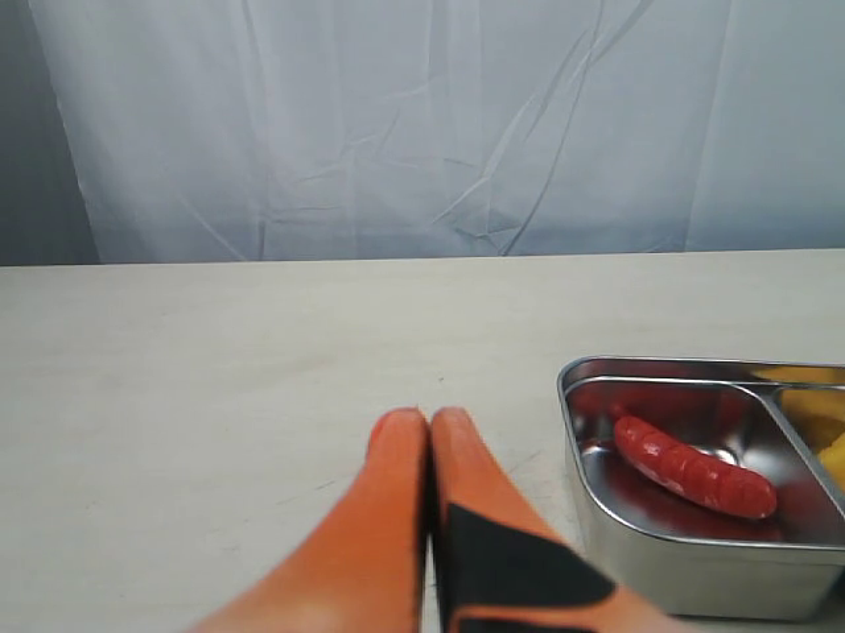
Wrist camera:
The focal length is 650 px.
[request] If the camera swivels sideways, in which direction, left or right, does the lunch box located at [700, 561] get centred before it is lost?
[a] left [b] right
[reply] b
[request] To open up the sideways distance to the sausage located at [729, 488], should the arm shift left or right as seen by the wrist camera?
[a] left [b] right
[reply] a
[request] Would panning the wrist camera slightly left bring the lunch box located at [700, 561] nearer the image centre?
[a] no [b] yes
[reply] a
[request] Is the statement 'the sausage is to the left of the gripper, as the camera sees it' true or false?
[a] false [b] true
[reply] a
